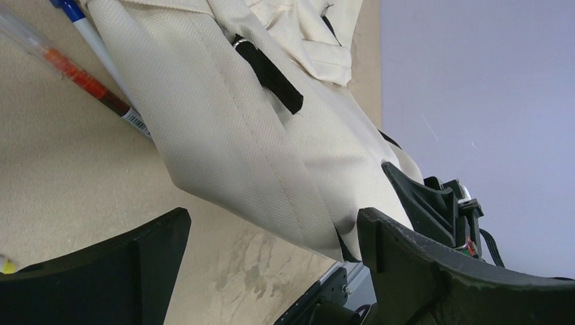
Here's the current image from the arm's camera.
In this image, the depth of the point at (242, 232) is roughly 32 centimetres.
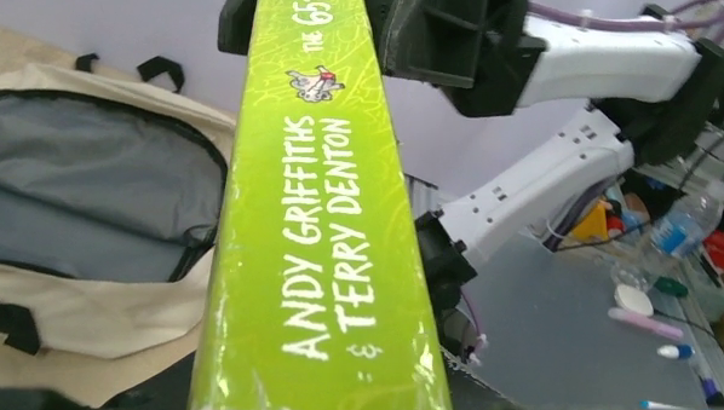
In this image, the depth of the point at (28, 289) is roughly 44 centimetres.
